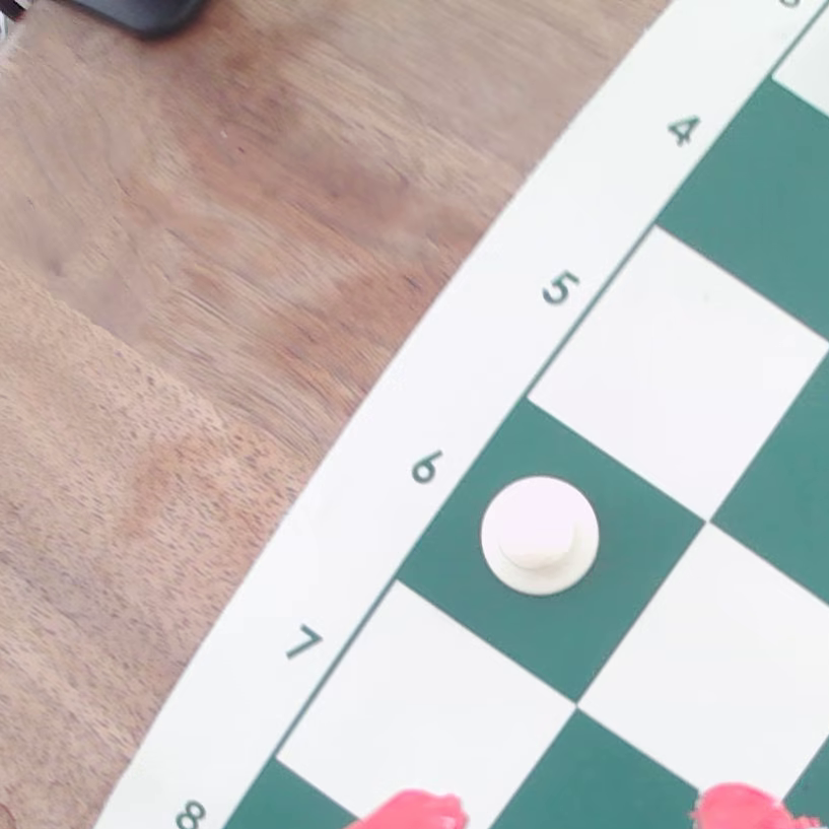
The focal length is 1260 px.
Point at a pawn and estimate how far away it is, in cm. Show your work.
Location: (539, 534)
Opposite edges: (525, 477), (554, 594)
Apparent span = √((554 - 525)² + (594 - 477)²) = 121 px
True span ≈ 2.0 cm
Distance = focal length × true span / apparent span = 1260 × 2.0 / 121 = 20.8 cm
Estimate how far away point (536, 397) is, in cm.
20.7
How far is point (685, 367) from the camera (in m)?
0.207
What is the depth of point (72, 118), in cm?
21.2
